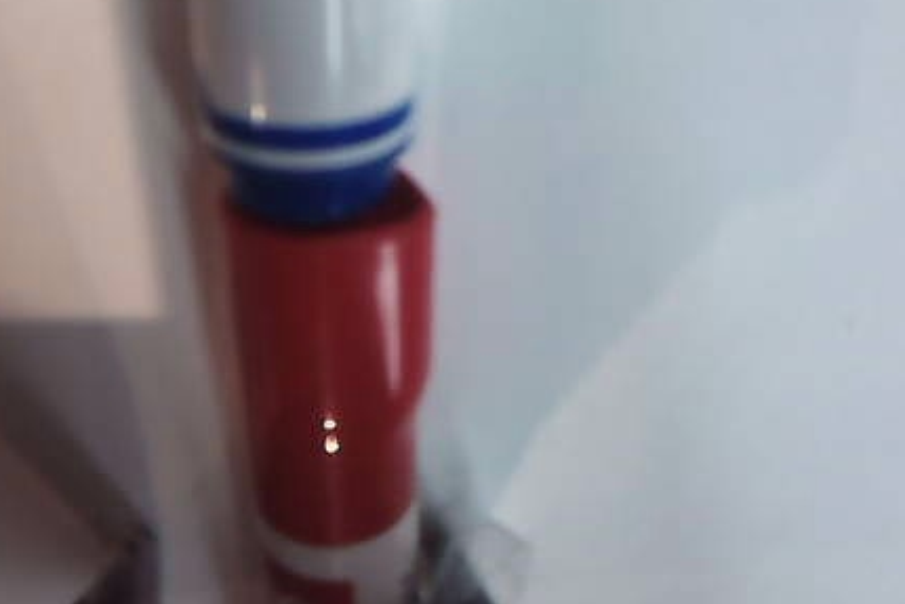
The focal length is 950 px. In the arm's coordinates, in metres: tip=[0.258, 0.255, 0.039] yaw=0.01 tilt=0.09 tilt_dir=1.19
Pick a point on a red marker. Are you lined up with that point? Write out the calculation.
Red marker: at (329, 384)
Where the gripper would land: (299, 540)
Error right in the picture ≈ 0.004 m
Error up in the picture ≈ 0.028 m
Picture right, in the arm's axes = (cos(yaw), sin(yaw)) = (cos(0.01), sin(0.01)) = (1.000, 0.010)
Picture up, in the arm's axes = (-sin(yaw), cos(yaw)) = (-0.010, 1.000)
Move = error right * picture right + error up * picture up = 0.004 * (1.000, 0.010) + 0.028 * (-0.010, 1.000) = (0.004, 0.028) m
Goal = tip + move = (0.258, 0.255) + (0.004, 0.028) = (0.262, 0.283) m
Length of the move = sqrt(0.004^2 + 0.028^2) = 0.028 m
Lined up (within 0.02 m)? 0.028 >= 0.02, so no
